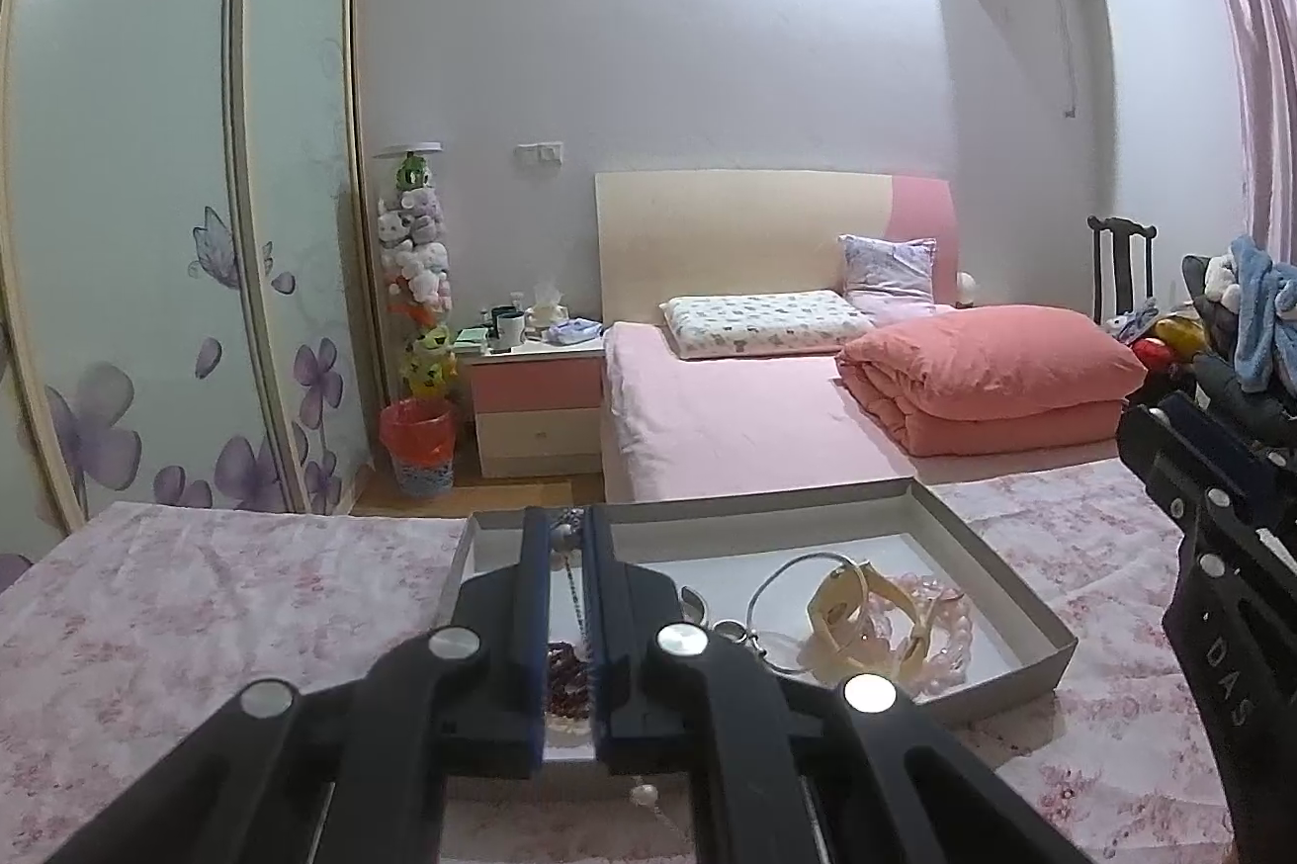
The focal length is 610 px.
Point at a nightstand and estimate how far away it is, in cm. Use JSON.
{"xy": [537, 393], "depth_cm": 198.0}
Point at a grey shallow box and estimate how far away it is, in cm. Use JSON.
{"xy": [718, 550], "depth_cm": 38.5}
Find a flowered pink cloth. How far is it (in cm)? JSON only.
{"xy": [180, 603], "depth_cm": 33.7}
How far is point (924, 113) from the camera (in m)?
1.99
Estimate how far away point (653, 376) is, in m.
1.68
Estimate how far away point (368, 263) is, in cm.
219.1
